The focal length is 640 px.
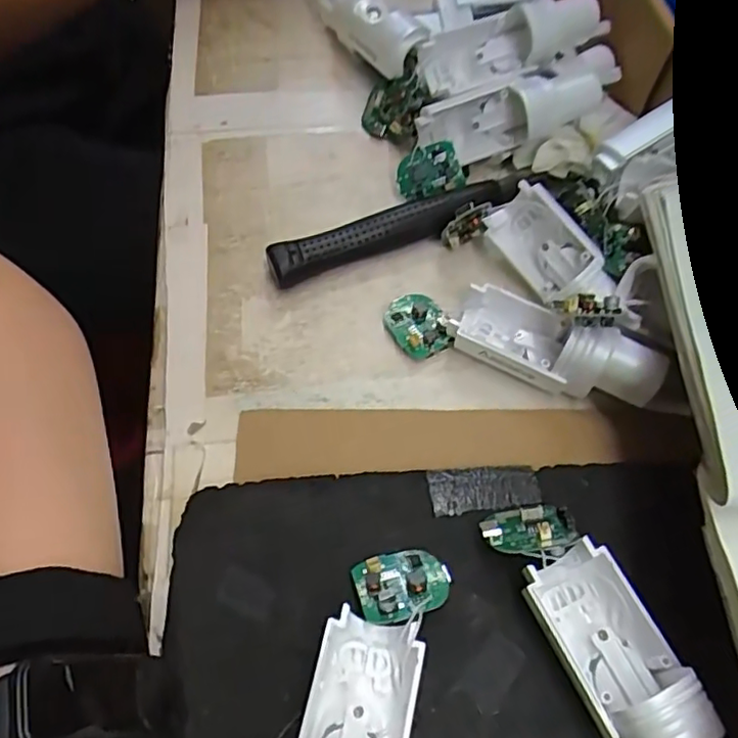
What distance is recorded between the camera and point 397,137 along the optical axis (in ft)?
1.210

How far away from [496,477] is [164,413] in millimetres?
151

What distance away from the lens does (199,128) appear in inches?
14.69

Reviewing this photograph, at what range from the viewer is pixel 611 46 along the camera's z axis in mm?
367

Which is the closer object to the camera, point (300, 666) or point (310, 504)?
point (300, 666)

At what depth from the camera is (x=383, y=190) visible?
13.99 inches

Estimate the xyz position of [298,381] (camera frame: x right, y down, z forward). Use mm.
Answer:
(-33, 6, 298)

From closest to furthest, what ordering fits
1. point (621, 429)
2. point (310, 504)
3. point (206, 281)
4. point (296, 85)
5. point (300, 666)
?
point (300, 666)
point (310, 504)
point (621, 429)
point (206, 281)
point (296, 85)

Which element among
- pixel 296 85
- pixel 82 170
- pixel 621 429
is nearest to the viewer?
pixel 621 429

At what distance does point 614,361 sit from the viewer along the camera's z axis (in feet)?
0.876

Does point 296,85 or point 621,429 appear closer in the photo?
point 621,429

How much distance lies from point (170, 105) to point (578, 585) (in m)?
0.339

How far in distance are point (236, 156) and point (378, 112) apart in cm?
8.7

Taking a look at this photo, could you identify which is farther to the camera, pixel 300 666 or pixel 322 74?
pixel 322 74

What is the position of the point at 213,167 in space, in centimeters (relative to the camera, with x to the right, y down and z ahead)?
(-8.8, -11.3, 35.9)

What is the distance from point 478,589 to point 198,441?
0.440ft

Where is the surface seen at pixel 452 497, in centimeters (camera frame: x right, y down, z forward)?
(3.4, 5.3, 26.4)

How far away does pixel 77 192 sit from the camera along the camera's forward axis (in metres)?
0.462

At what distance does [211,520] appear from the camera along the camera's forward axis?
10.03 inches

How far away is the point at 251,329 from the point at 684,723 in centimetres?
23.1

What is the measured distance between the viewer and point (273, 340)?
1.012ft

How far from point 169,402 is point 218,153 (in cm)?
15.8

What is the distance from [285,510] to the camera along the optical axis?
0.259 m
